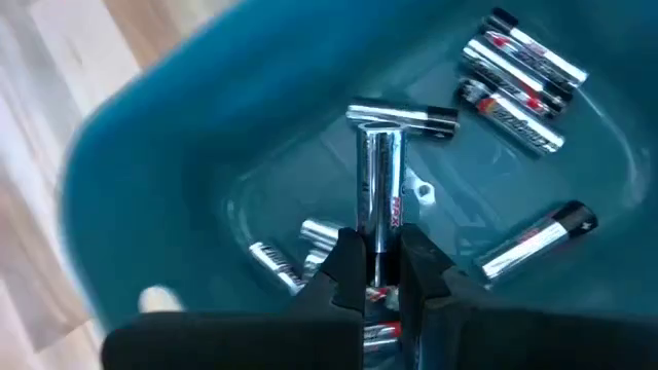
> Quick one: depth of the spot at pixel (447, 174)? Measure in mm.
153
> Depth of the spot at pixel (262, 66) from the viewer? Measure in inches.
4.6
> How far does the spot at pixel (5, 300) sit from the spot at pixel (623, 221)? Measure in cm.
31.4
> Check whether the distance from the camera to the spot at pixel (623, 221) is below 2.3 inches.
no
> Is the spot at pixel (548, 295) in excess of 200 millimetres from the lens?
no
